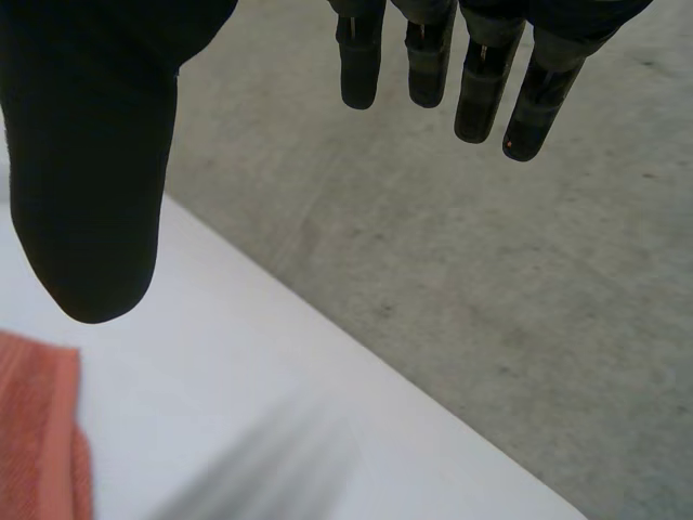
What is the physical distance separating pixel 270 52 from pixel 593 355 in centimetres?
70.5

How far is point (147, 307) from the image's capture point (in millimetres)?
471

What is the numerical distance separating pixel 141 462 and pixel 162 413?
49mm

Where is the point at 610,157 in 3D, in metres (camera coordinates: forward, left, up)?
(0.581, -0.367, 0.136)

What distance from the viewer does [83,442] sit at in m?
0.299

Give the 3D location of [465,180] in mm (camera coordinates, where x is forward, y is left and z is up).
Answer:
(647, -186, 115)

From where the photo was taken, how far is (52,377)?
32.5cm

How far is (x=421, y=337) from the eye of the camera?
69.0 cm

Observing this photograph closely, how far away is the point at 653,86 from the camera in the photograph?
1.827 ft

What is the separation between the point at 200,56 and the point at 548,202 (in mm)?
648

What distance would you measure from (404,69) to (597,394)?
0.563m

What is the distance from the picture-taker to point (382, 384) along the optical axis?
63.3 cm

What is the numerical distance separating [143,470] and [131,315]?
17.9cm

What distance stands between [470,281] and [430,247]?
0.262 ft

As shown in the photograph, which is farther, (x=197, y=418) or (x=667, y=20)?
(x=667, y=20)

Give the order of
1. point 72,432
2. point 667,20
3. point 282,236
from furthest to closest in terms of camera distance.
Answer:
point 282,236
point 667,20
point 72,432

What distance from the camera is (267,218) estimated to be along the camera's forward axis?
761mm

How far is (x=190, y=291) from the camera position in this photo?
1.804ft

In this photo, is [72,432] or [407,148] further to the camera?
[407,148]

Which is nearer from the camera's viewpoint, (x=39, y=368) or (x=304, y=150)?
(x=39, y=368)

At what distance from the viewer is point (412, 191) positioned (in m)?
0.674

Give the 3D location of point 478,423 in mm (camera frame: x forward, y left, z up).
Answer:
(671, -214, -263)

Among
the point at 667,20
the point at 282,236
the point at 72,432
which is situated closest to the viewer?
the point at 72,432
